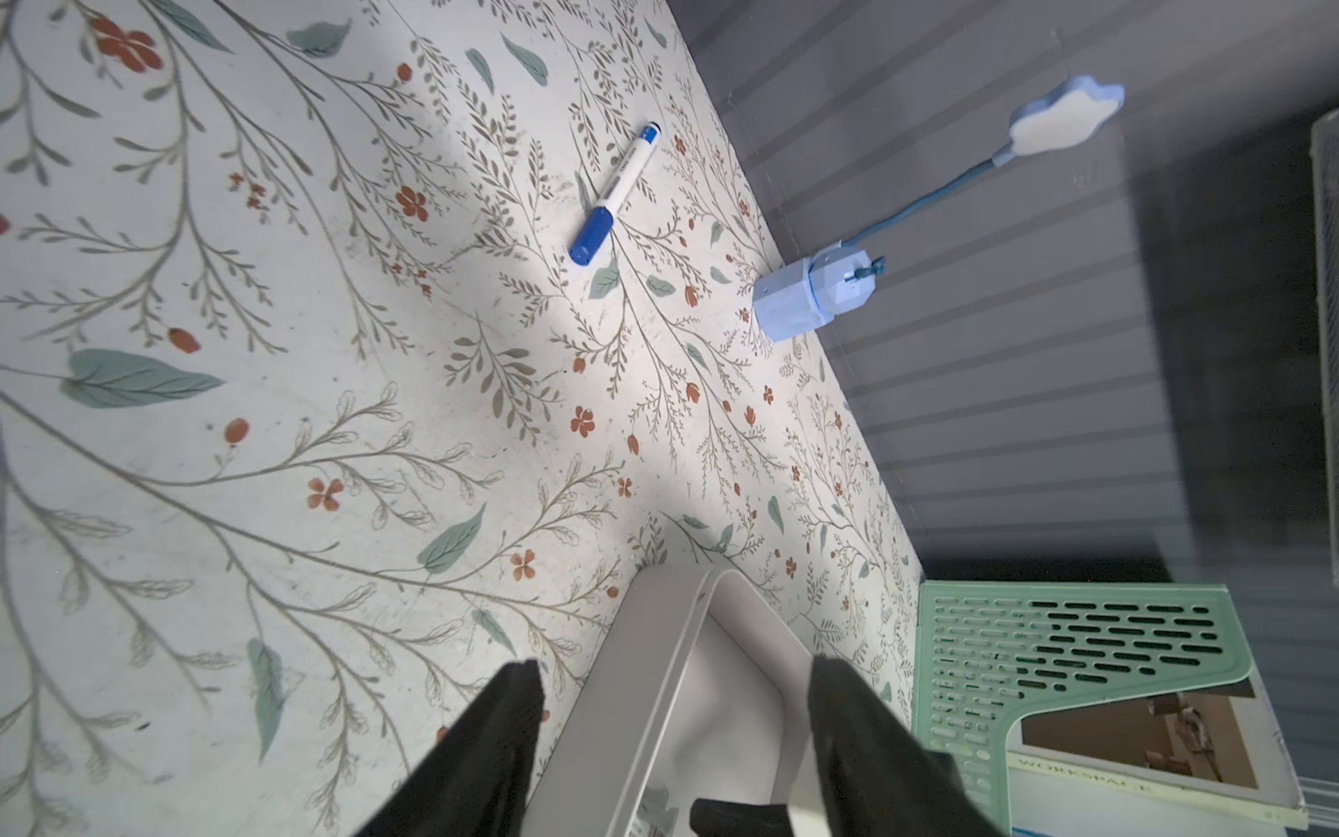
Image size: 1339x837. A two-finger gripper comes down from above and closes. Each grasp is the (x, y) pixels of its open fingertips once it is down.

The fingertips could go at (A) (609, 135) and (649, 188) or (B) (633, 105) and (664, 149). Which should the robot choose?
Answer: A

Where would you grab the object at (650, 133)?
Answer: [[596, 166], [632, 211]]

